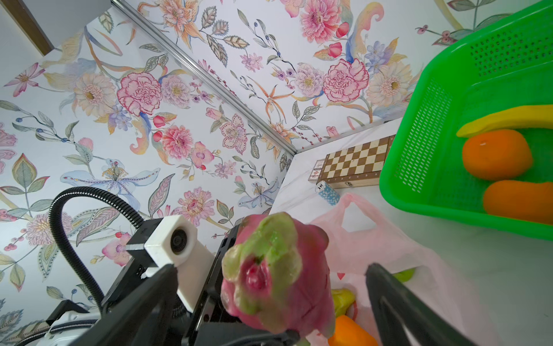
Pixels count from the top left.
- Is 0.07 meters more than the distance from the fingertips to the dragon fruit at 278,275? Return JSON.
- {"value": true}
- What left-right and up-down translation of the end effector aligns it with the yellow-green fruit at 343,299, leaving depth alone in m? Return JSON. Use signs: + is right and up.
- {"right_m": 0.15, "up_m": -0.30}
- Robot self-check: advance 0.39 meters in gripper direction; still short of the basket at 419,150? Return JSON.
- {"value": false}
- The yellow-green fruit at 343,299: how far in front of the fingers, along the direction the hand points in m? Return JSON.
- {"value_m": 0.16}
